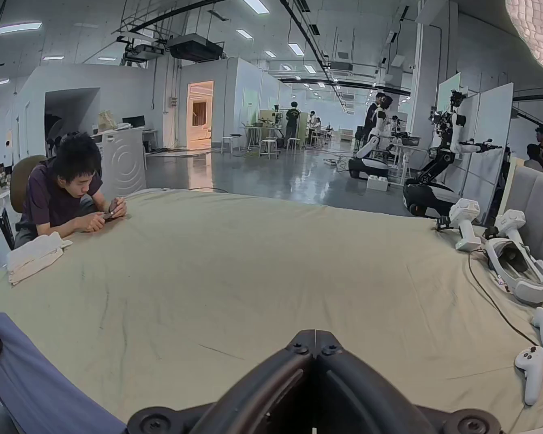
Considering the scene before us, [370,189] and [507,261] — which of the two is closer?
[507,261]

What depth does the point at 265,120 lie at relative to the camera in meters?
6.424

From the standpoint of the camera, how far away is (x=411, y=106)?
14.689 feet

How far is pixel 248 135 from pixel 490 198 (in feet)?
20.039

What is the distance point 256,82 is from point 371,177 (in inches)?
215.46

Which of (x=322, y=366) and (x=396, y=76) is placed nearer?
(x=322, y=366)

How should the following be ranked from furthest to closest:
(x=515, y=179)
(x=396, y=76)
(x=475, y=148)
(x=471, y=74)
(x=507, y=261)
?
1. (x=396, y=76)
2. (x=471, y=74)
3. (x=475, y=148)
4. (x=515, y=179)
5. (x=507, y=261)

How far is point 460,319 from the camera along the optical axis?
34.0 centimetres

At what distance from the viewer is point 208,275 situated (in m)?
0.520

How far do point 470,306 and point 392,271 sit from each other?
0.733 ft

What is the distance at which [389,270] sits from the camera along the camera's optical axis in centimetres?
53.1

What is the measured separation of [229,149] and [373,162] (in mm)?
4180

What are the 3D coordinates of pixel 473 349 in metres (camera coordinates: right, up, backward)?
(0.366, -0.250, -0.263)

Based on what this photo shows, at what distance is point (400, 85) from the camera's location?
524.8cm

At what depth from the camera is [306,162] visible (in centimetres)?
500.4

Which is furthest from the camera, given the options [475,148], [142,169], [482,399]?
[142,169]

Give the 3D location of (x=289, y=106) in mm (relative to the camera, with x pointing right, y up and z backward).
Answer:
(444, 3360, -6500)

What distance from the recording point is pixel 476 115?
2107 mm

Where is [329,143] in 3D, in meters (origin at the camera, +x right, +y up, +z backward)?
(1.548, 2.063, -6.090)

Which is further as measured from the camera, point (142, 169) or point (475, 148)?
point (142, 169)

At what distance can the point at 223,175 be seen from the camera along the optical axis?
3.851 metres

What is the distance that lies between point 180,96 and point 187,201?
7.299 meters

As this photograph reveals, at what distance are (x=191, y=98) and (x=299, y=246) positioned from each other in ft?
25.334
